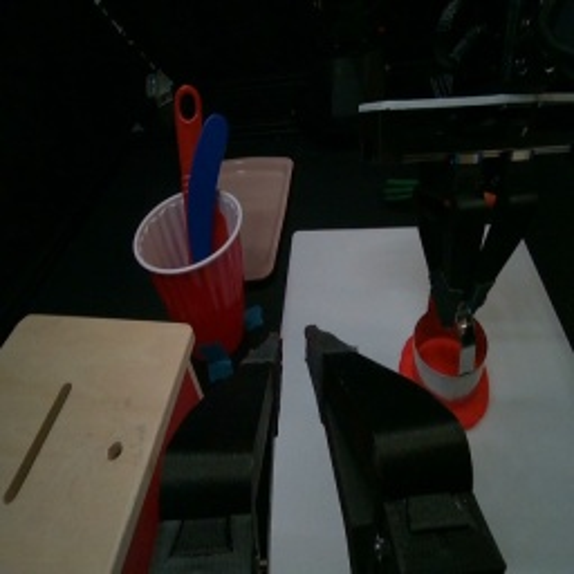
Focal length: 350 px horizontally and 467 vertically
Input: the depth at the spot at pixel 95,214?
Output: 56.1 centimeters
Input: Depth order question: does the spot at pixel 211,510 come after the spot at pixel 310,431 going away from the camera?
Output: no
Input: The spot at pixel 411,200 — depth?
Output: 45.2 centimeters
Input: How far is the spot at pixel 534,97 beyond the spot at pixel 393,413 as seen from the camera?
Output: 9.9 centimeters
Input: From where this photo was taken, how far away is the spot at pixel 341,485?
Output: 10.7 centimeters
